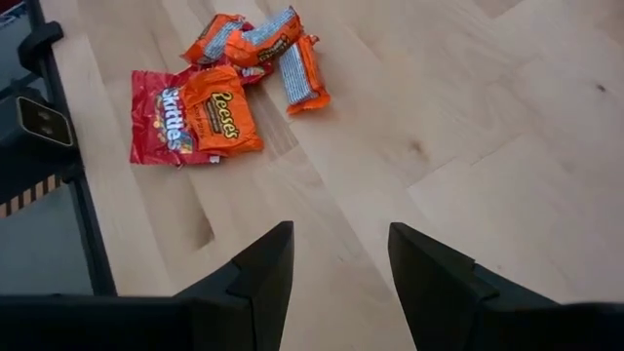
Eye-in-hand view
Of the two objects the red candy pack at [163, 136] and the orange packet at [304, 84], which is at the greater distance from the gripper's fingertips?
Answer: The red candy pack.
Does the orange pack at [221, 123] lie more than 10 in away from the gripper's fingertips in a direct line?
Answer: No.
